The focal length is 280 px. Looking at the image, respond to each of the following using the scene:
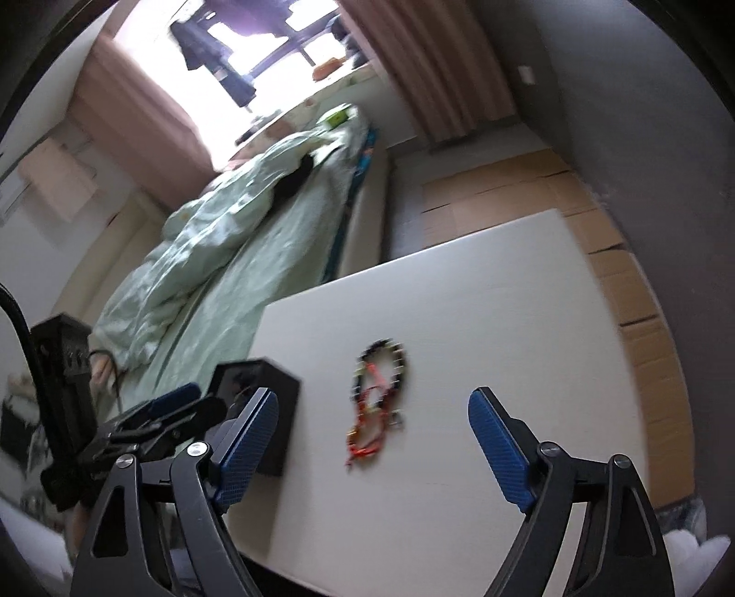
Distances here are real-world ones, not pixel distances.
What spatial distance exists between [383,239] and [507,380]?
104.2 cm

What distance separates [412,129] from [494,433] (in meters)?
1.755

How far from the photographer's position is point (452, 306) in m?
0.255

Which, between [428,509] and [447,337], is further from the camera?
[447,337]

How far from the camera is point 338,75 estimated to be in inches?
50.46

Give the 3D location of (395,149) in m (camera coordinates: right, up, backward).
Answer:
(0.151, 1.016, -1.506)

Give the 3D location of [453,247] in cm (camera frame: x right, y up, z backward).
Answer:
(9.0, 7.5, -29.4)

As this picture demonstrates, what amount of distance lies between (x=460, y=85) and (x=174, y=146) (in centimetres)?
184.4

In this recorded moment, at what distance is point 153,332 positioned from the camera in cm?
76.4

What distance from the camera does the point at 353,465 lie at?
0.217 metres

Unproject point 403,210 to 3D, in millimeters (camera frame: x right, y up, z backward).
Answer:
(145, 477, -1210)

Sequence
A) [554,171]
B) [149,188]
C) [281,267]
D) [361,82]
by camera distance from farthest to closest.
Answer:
[149,188]
[361,82]
[554,171]
[281,267]

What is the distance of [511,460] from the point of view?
7.0cm

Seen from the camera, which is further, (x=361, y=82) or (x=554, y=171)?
(x=361, y=82)

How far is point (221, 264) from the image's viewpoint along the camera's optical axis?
72.0 cm

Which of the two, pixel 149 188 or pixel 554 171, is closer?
pixel 554 171

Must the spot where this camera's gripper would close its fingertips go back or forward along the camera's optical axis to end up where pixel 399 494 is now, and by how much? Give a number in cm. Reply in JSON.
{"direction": "forward", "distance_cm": 5.4}

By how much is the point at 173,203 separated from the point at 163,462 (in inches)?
99.23

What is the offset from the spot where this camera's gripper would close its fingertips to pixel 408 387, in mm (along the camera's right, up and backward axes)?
(31, -24, -106)

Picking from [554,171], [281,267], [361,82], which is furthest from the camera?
[361,82]

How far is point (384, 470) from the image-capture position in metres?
0.201

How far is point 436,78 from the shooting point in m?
0.992

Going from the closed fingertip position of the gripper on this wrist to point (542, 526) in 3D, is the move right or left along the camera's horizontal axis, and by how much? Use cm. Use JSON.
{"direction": "right", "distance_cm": 3.7}

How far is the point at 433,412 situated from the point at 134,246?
257.5 centimetres

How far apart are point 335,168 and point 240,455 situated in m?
0.906

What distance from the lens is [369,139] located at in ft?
3.871

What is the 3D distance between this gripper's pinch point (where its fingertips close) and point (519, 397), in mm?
118
